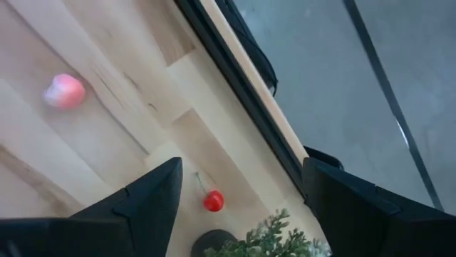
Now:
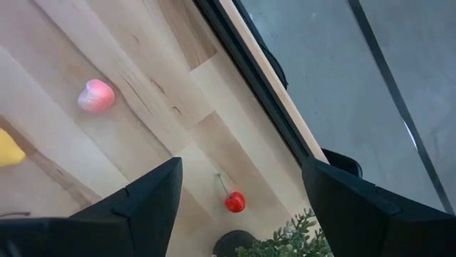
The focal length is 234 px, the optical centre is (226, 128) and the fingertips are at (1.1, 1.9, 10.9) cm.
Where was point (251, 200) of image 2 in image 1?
[229, 199]
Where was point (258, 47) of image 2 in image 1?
[238, 44]
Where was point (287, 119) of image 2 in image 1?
[266, 116]
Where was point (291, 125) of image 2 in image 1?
[270, 122]
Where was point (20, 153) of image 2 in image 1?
out of view
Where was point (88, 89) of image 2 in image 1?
[56, 84]
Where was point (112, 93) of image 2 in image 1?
[82, 88]
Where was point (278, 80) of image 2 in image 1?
[259, 77]
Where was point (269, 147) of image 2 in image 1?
[249, 145]
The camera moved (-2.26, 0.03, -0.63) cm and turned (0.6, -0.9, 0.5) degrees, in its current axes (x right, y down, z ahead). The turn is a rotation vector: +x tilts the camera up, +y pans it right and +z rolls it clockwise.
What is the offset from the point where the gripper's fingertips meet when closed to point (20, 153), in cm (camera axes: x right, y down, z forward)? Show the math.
Same point in image 1: out of view, so can't triangulate
Estimated depth: about 21.6 cm
Right of the camera: about -19.4 cm
Down from the camera: about 2.4 cm
From the fingertips = (right, down, depth) - fingertips = (-19.4, 2.4, 21.6) - (1.1, 1.9, 10.9) = (-20.5, 0.5, 10.7) cm
Between the fingers? no
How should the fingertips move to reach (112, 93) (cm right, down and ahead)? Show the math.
Same point in image 1: (82, 88)
Lens distortion: small
Corrected for the turn = (82, 88) rotated by (-0.6, 0.9, -0.5) degrees = (87, 92)
Disparity in x = 87 - 112 = -25 px
Pixels from centre = 87 - 226 = -139 px
Depth = (focal length * move right - pixels from centre * move ahead) / disparity = (234 * (-2.26) - (-139) * (-0.63)) / (-25) = (-528.84 - 87.57) / (-25) = -616.41 / (-25) = 24.7 cm
Right of the camera: about -12.2 cm
Down from the camera: about -3.7 cm
From the fingertips = (right, down, depth) - fingertips = (-12.2, -3.7, 24.7) - (1.1, 1.9, 10.9) = (-13.3, -5.6, 13.8) cm
Between the fingers? no
